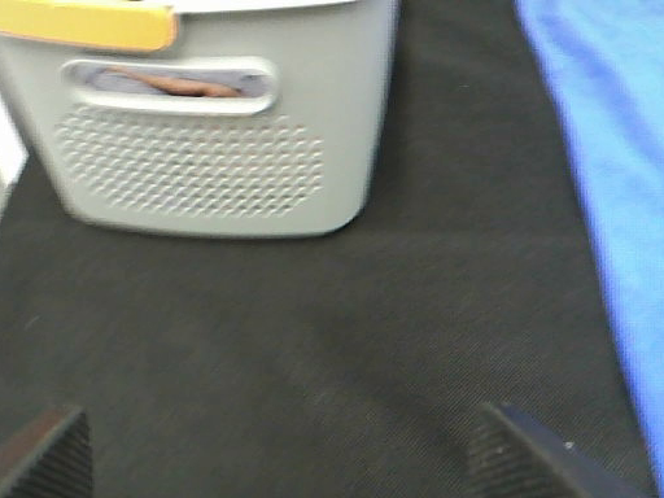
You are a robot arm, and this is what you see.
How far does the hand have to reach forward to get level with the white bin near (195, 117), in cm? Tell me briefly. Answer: 28.6 centimetres ahead.
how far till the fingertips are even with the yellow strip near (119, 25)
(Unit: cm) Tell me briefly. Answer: Approximately 25.0 centimetres.
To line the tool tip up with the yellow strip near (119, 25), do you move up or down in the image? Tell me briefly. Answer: That's a move up.
